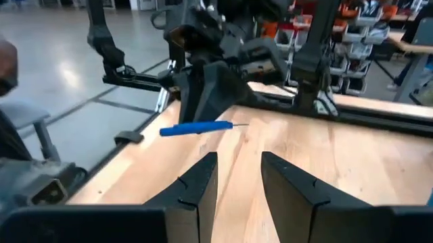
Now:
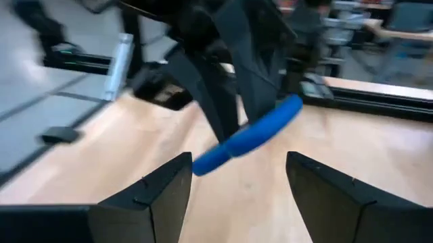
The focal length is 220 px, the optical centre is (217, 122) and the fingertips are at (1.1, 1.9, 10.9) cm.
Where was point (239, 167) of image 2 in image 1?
[256, 169]
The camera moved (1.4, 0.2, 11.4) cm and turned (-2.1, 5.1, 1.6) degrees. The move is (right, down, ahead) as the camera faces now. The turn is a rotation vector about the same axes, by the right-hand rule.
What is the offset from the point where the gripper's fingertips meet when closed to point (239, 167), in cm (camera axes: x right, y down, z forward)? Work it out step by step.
Same point in image 1: (256, 169)
Lens distortion: small
Without the rotation = (256, 169) rotated by (2.1, -5.1, -1.6) degrees = (237, 159)
Shift in y = 159 - 167 = -8 px, too small to triangulate
Estimated depth: about 31.4 cm
Right of the camera = (x - centre x) * depth / focal length = (239 - 217) * 31.4 / 220 = 3.1 cm
Down from the camera = (y - centre y) * depth / focal length = (167 - 122) * 31.4 / 220 = 6.4 cm
From the fingertips = (right, down, depth) - fingertips = (3.1, 6.4, 31.4) - (1.1, 1.9, 10.9) = (2.0, 4.5, 20.5) cm
Would the fingertips close on that exact spot? no
